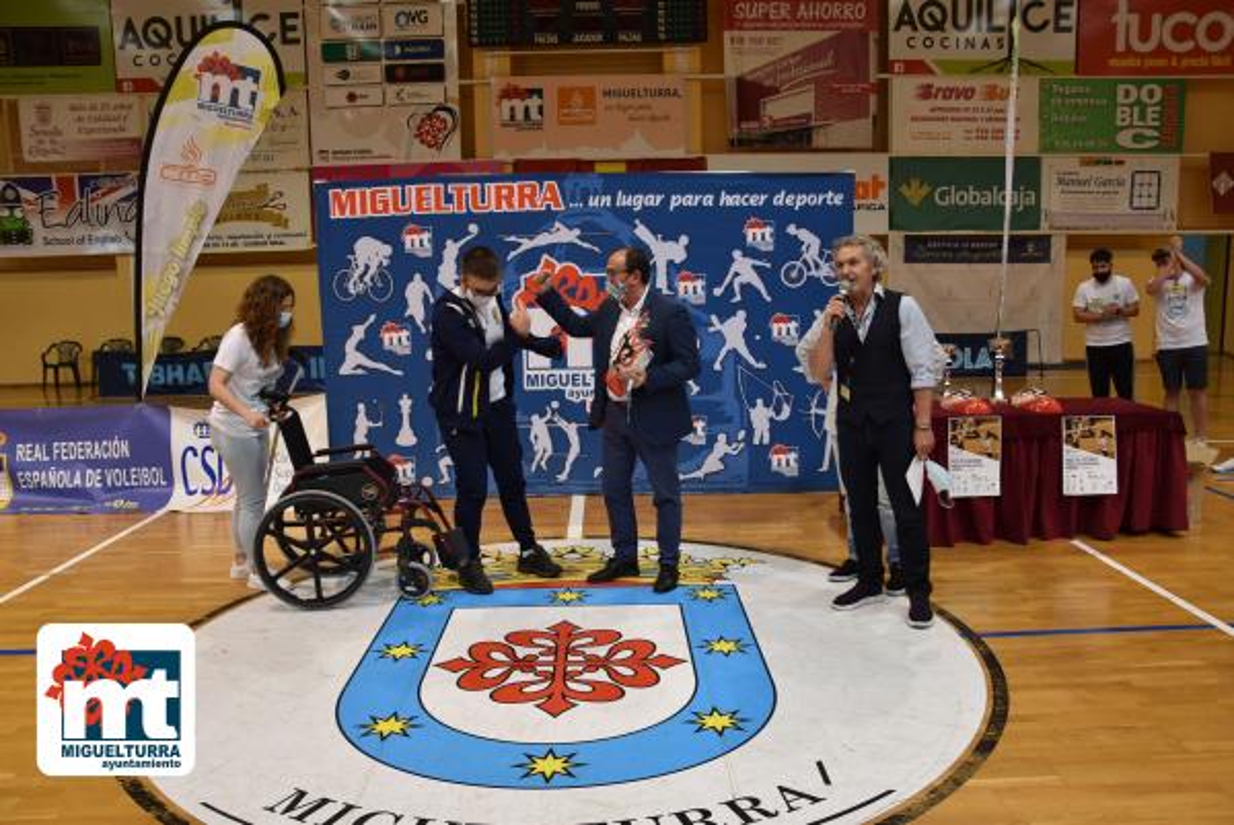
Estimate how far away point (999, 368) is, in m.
5.492
